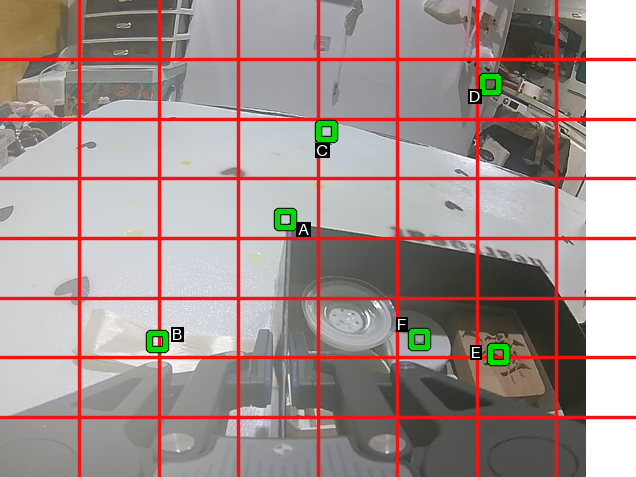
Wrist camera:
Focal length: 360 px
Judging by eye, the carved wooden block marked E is twenty-one centimetres from the camera.
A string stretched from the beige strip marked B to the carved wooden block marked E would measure twenty-two centimetres.
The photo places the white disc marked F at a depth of twenty-one centimetres.
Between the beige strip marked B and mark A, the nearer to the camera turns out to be the beige strip marked B.
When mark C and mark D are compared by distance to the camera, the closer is mark C.
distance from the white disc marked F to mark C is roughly forty-six centimetres
